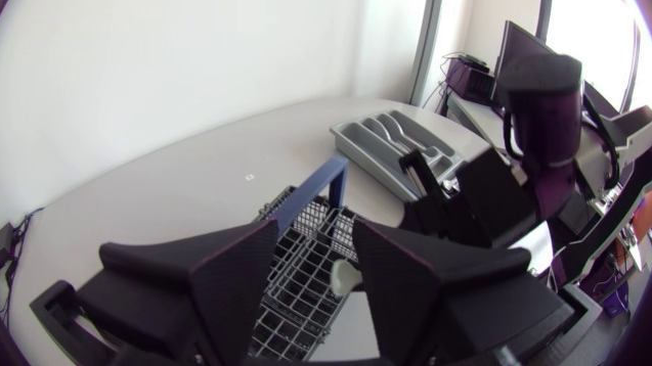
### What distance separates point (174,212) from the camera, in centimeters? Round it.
41 cm from the camera.

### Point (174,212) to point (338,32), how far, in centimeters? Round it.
Roughly 80 cm.

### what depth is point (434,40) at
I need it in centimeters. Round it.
The depth is 72 cm.

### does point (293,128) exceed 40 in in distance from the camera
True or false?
false

